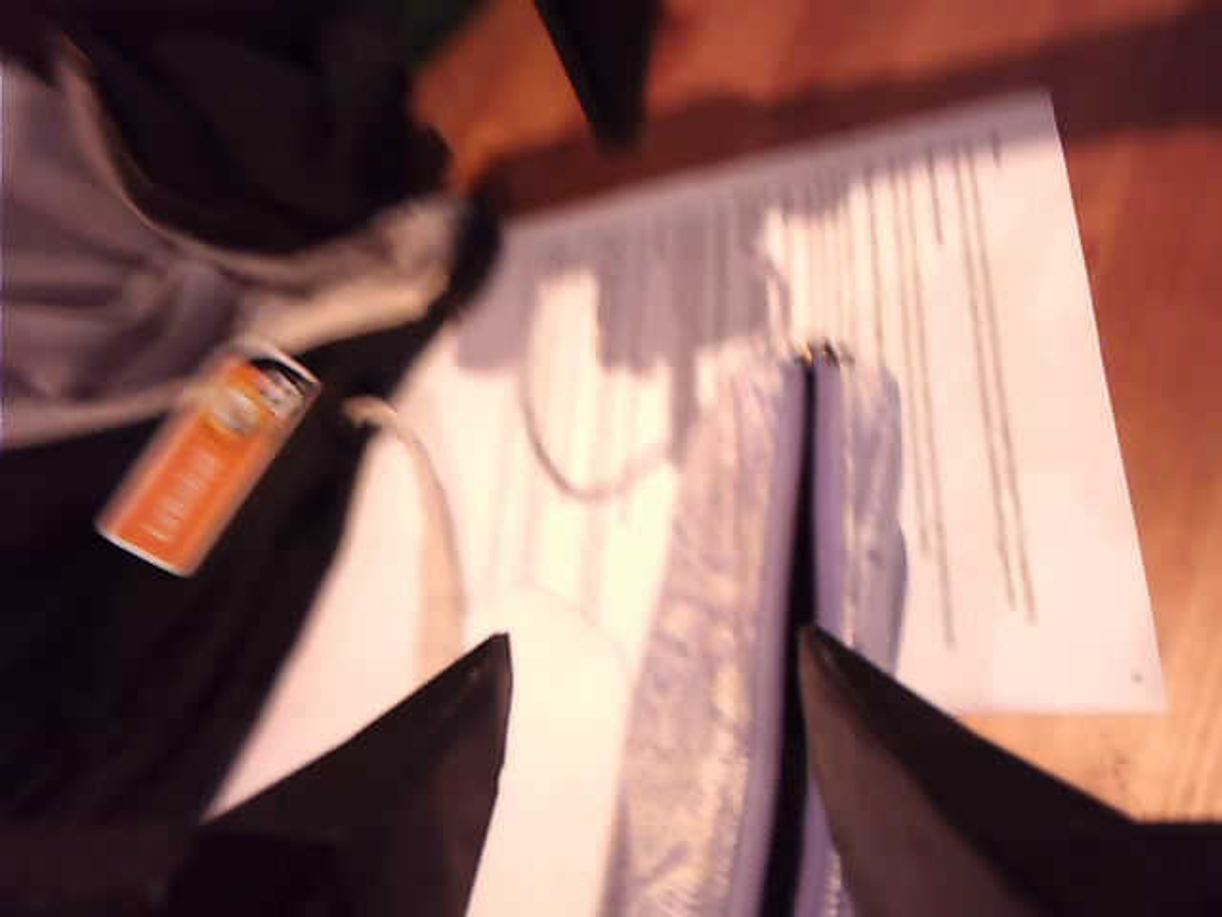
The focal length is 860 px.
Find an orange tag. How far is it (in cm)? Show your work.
Pixel: (207, 459)
Endpoints: (138, 556), (282, 352)
Size in the image = √((282 − 138)² + (556 − 352)²) = 250 px
True size ≈ 10.2 cm
Distance = focal length × true size / size in the image = 860 × 10.2 / 250 = 35.1 cm
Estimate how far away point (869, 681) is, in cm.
11.0
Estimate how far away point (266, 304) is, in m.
0.393
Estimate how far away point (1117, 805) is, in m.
0.210
